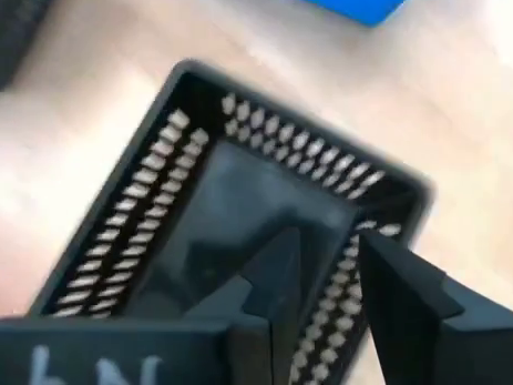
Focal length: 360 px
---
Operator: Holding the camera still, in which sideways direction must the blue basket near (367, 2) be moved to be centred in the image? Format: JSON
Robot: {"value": "left"}
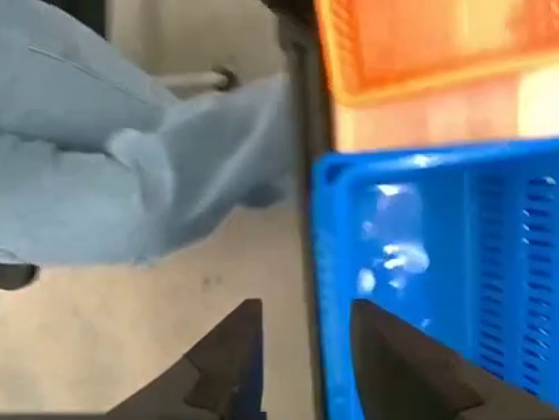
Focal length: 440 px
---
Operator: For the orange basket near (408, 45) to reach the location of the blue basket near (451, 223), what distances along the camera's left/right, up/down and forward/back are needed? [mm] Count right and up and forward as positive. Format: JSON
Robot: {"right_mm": 27, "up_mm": -93, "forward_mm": 13}
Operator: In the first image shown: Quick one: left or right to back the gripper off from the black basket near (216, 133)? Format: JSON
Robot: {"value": "right"}
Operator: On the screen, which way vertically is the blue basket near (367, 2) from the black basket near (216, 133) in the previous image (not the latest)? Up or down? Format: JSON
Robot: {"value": "up"}
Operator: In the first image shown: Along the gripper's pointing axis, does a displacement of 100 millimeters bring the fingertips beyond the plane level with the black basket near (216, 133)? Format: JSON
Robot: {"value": true}
